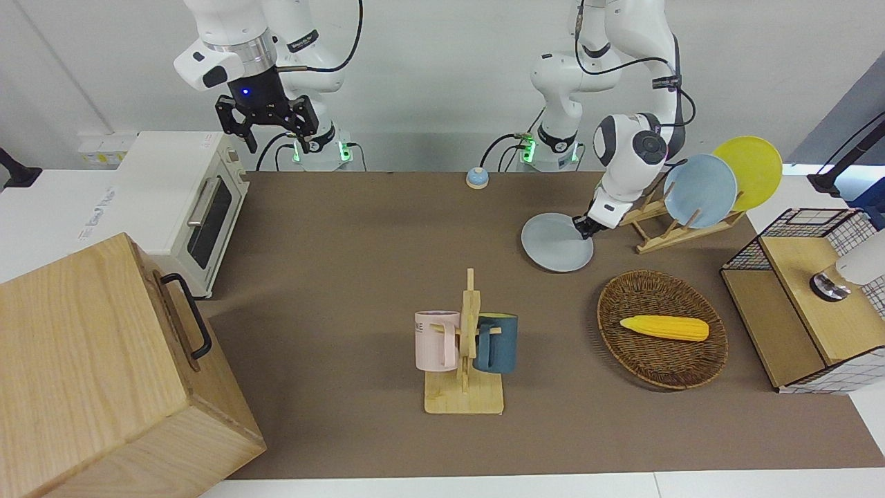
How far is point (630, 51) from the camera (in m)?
0.865
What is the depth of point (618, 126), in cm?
86.7
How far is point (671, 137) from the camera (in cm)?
87.6
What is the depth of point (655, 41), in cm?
83.0
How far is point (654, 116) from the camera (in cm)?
88.7
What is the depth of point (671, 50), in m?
0.845
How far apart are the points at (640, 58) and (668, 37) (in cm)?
6.1
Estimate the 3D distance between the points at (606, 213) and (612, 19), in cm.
38.5
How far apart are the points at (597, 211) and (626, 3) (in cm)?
40.3
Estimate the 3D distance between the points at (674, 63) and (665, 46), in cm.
4.1
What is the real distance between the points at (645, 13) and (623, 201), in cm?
36.1
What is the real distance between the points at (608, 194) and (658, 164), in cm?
12.4
